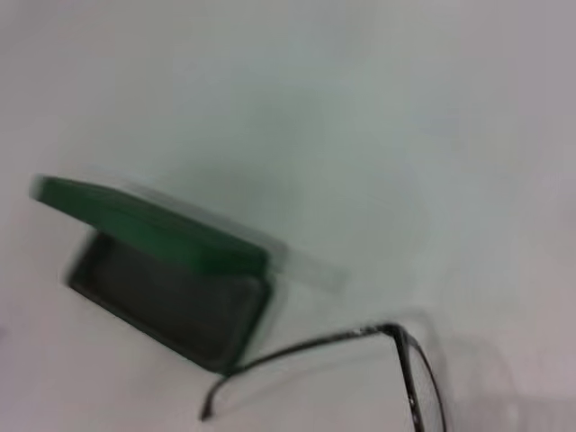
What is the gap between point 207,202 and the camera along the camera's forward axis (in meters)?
0.417

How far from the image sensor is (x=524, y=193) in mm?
315

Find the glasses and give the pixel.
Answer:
[397,334]

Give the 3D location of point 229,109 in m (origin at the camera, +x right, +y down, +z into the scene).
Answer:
(-0.053, -0.089, 0.447)

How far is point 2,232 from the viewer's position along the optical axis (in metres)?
0.513

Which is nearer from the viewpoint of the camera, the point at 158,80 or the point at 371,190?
the point at 371,190

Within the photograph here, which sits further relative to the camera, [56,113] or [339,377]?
[56,113]

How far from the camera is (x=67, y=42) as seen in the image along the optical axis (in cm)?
60.3

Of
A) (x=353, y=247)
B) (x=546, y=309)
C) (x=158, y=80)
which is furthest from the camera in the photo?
(x=158, y=80)

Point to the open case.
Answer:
(171, 269)

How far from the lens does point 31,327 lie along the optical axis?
446 mm

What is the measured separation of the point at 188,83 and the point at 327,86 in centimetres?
14.1

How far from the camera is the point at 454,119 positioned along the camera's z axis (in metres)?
0.353

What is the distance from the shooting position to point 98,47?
0.572 metres

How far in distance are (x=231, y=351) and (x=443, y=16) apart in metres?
0.273

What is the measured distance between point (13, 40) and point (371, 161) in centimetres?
51.8

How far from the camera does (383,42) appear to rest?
0.404 m

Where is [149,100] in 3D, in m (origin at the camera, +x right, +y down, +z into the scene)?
(-0.131, -0.107, 0.499)

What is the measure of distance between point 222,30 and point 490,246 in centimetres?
31.1
